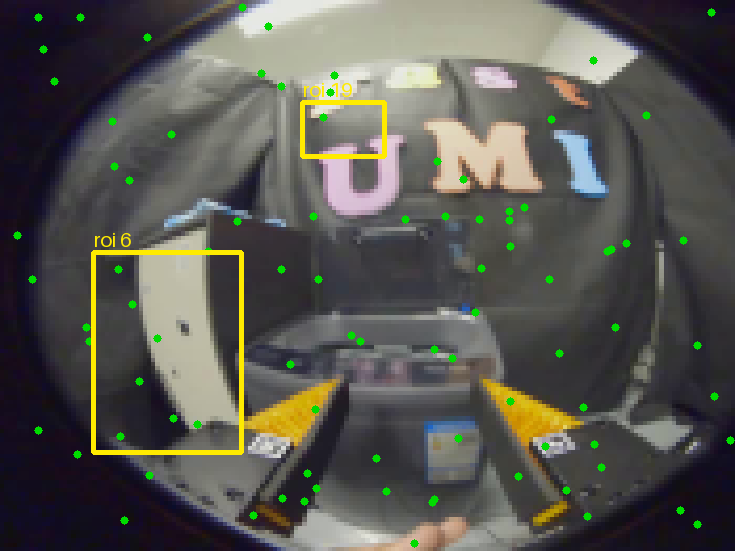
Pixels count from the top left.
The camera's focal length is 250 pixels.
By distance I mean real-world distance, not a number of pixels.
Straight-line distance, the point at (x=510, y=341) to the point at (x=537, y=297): 173 millimetres.
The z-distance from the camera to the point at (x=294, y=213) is 872 millimetres.
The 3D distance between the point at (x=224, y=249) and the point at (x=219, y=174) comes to 625 millimetres.
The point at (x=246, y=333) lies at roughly 374 millimetres from the camera.
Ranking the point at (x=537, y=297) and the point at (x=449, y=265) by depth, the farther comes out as the point at (x=537, y=297).
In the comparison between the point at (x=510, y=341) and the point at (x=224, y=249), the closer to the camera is the point at (x=224, y=249).
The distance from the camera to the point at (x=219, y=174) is 725 millimetres.
